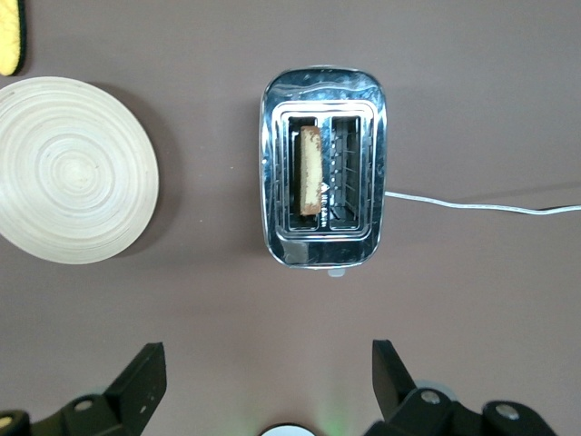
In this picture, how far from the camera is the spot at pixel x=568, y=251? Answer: 65.2cm
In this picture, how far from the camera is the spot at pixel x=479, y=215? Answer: 63.4cm
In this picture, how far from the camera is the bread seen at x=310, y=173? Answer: 38.7cm
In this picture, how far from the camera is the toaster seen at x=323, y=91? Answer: 41.0cm
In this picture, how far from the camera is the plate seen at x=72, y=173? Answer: 58.5cm
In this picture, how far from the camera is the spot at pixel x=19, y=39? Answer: 54.7cm
